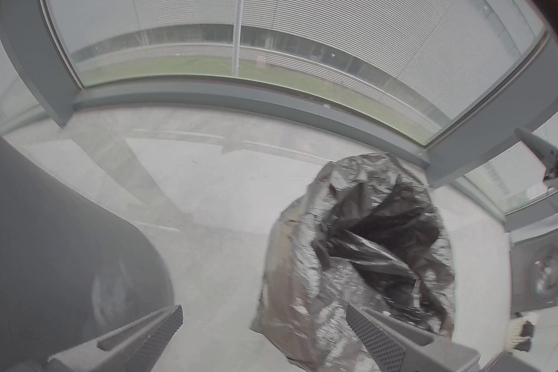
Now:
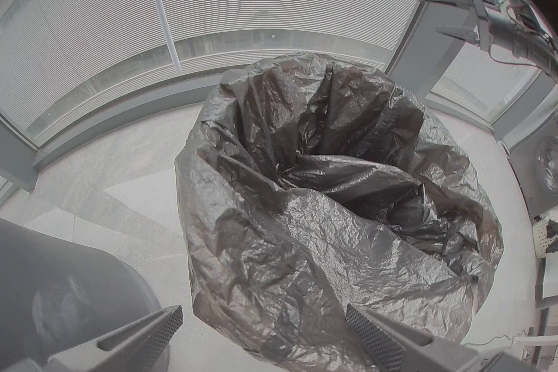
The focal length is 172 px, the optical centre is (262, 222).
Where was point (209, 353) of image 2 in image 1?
[204, 344]
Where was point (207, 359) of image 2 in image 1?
[200, 348]
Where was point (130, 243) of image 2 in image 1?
[159, 225]
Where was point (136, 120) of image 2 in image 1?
[194, 105]
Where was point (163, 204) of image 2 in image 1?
[202, 201]
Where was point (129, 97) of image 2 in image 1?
[193, 79]
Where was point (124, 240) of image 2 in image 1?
[154, 220]
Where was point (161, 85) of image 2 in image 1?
[228, 80]
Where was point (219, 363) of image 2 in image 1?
[210, 354]
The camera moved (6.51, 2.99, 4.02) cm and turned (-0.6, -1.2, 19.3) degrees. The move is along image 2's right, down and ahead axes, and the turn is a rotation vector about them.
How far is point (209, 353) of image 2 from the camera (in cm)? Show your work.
Same point in image 1: (204, 344)
Lens distortion: too large to triangulate
Depth by eye ≈ 23.5 cm
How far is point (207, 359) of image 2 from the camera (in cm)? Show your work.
Same point in image 1: (200, 348)
Lens distortion: too large to triangulate
Depth by eye ≈ 23.1 cm
